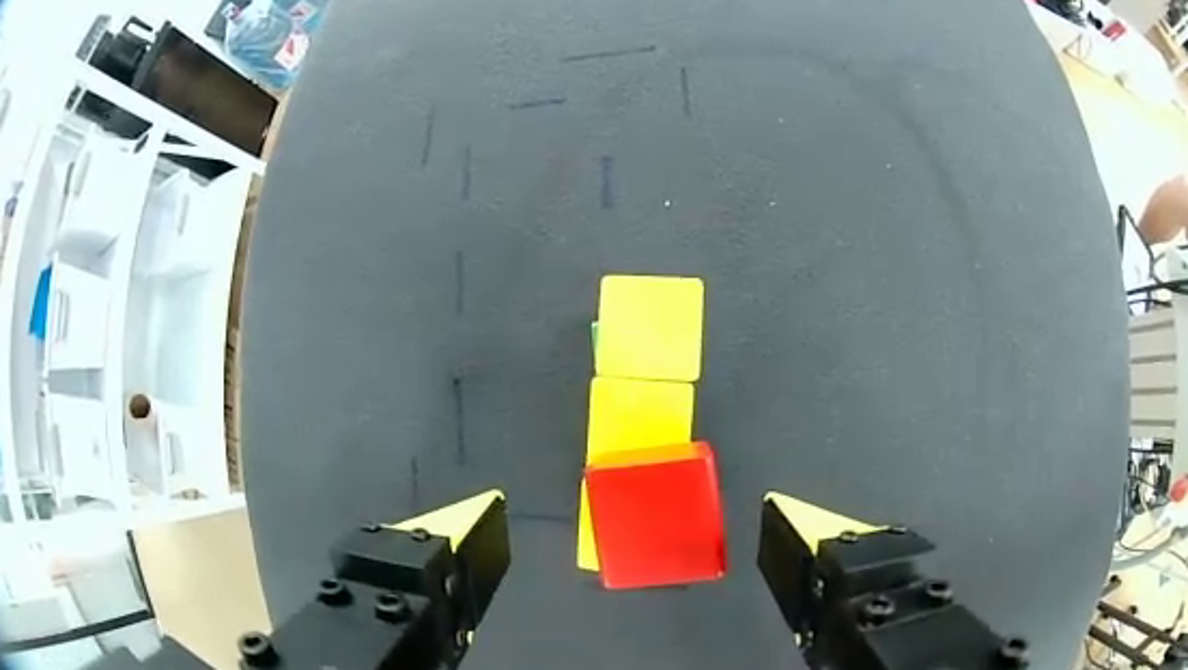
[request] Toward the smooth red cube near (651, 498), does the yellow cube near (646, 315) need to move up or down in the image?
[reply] Down
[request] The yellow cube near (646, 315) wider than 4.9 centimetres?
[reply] No
